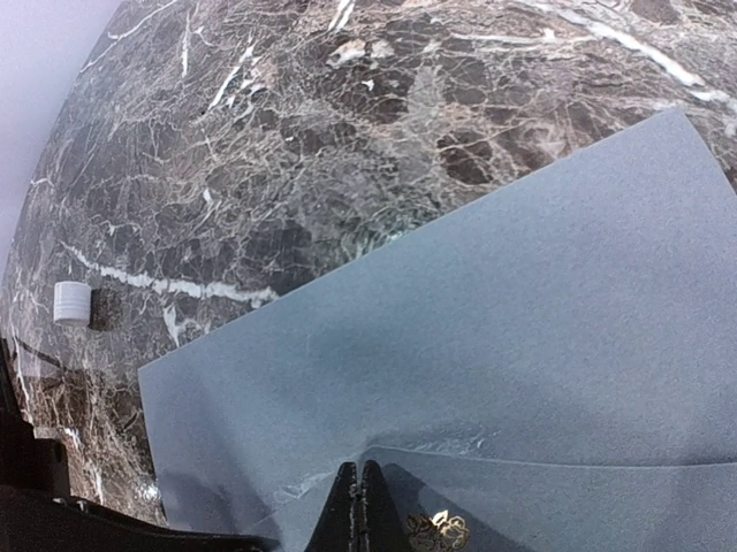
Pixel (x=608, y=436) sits 6.9 cm from the camera.
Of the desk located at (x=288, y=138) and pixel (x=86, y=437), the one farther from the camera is pixel (x=86, y=437).
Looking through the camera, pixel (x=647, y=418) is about 6.6 cm away.
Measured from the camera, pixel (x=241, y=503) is 11.6 cm away.
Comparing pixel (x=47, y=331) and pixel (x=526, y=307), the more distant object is pixel (x=47, y=331).
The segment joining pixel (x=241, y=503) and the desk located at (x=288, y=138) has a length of 13.2 cm.
